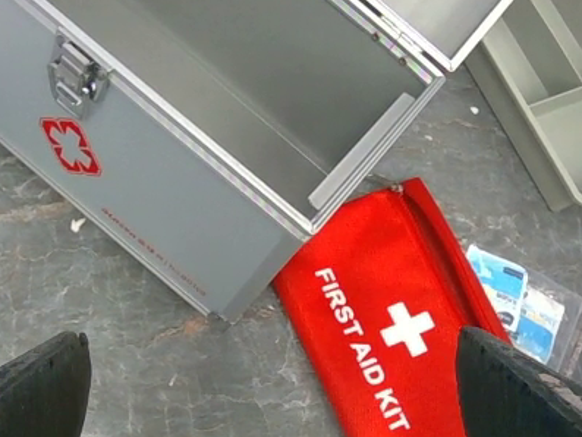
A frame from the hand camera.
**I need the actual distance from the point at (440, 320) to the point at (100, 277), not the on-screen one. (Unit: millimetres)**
Somewhere around 221 millimeters.

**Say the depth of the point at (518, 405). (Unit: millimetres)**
Depth: 108 millimeters.

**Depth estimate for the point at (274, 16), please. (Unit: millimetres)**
I'd estimate 405 millimeters.

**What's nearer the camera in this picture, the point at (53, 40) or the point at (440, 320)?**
the point at (53, 40)

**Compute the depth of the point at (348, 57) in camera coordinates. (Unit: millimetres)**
395 millimeters from the camera.

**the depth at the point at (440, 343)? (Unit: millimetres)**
413 millimeters or so.

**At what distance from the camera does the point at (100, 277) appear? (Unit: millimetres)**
384 millimeters, roughly.

